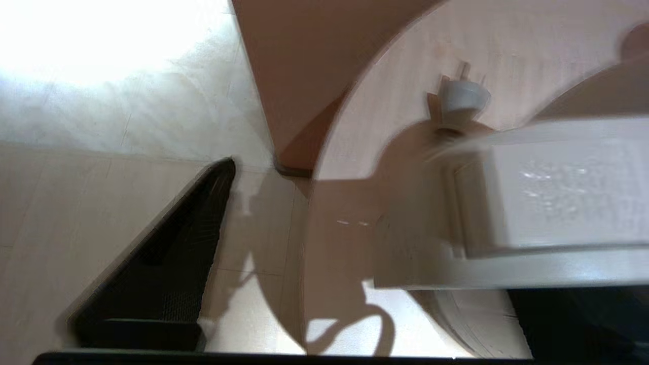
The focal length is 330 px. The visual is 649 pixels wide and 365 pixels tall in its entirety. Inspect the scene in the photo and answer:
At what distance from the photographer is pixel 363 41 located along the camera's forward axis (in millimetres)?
512

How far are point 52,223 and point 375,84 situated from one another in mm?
1195

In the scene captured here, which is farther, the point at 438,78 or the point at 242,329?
the point at 242,329

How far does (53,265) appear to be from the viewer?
0.996 metres

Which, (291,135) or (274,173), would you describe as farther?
(274,173)

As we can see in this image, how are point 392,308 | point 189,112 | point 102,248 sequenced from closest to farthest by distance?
point 392,308 → point 102,248 → point 189,112

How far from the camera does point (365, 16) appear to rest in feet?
1.538

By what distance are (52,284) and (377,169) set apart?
3.801 feet

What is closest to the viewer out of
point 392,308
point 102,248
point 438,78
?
point 392,308

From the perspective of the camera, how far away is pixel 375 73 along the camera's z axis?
0.916 ft

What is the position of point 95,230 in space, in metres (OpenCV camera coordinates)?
(-0.714, 0.141, 1.028)

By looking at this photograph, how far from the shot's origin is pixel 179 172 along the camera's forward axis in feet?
3.565

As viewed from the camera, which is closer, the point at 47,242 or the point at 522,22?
the point at 522,22

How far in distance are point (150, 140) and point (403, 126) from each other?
108.3cm

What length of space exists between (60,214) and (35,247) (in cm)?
11.6

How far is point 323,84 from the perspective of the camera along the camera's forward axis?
0.630 metres

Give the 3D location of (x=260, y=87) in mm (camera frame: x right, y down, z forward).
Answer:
(-129, -198, 670)

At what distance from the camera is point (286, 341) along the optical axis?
0.935 metres

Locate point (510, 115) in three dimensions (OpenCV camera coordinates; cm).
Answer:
(15.7, -5.9, 27.7)

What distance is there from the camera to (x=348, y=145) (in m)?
0.261

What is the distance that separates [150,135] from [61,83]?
41.6cm

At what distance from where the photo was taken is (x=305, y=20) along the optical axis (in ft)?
1.602

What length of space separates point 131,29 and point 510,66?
56.10 inches
